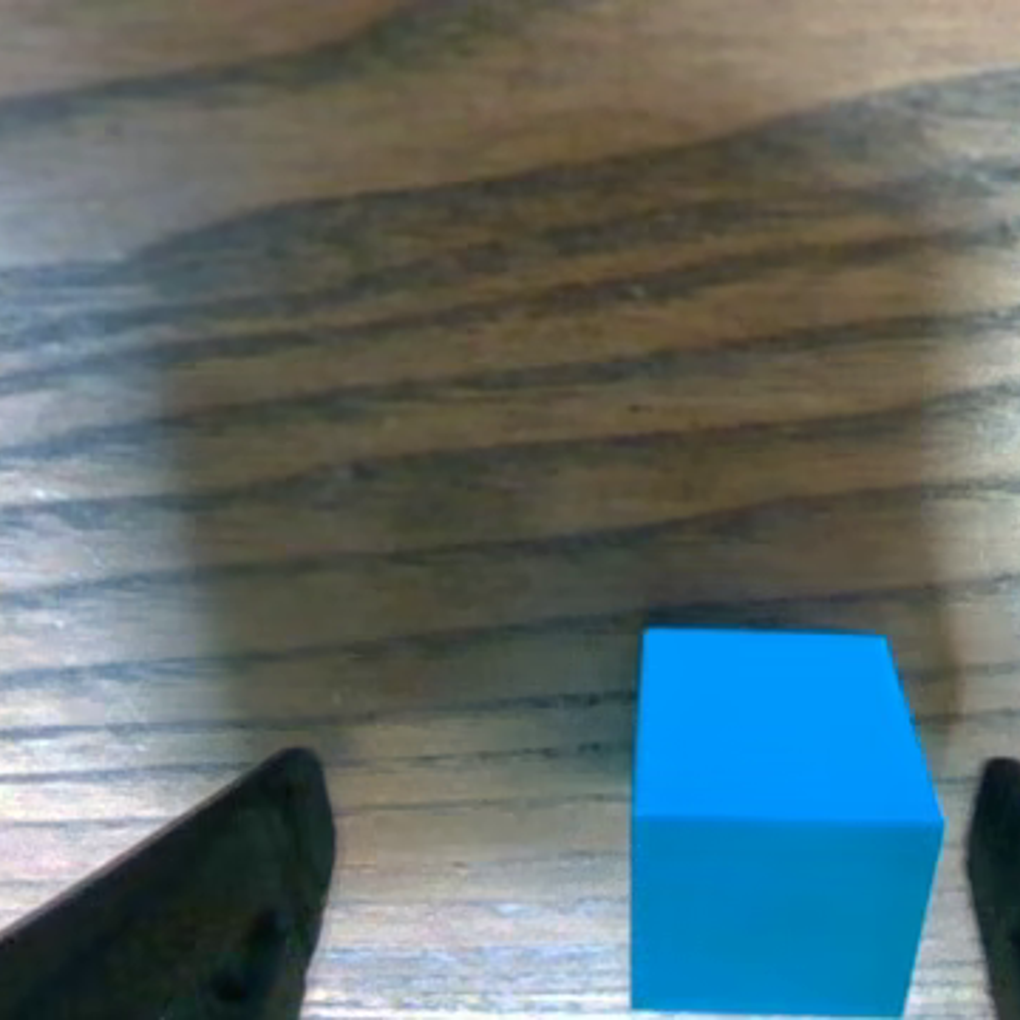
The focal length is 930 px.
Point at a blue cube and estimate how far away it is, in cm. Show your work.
Pixel: (783, 811)
Edge pixels: (632, 818), (941, 827)
Span in pixels = √((941 - 632)² + (827 - 818)²) = 309 px
Real span ≈ 2.4 cm
Distance = focal length × real span / span in pixels = 930 × 2.4 / 309 = 7.2 cm
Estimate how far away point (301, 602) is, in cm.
9.5
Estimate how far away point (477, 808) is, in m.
0.11
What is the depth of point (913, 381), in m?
0.08
